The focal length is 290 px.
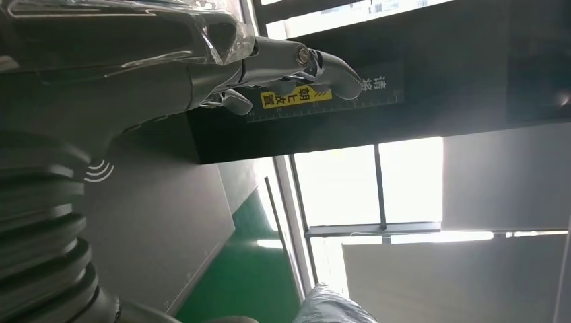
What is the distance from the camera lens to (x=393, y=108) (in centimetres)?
32.7

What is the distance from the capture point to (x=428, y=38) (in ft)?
0.968

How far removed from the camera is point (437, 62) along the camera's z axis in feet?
0.990

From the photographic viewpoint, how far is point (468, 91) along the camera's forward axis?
1.004 feet

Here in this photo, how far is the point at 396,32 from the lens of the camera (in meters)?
0.299

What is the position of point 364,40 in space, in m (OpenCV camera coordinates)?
(0.084, -0.127, 0.308)

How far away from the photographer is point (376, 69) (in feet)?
1.038

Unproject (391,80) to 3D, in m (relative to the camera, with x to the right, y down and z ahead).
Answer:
(0.116, -0.087, 0.317)

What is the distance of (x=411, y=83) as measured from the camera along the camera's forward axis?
314 mm

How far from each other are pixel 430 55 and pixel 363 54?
69 mm

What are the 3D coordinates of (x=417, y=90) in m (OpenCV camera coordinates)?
(0.143, -0.075, 0.316)

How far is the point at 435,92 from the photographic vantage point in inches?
12.31

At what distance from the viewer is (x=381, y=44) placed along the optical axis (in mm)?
306
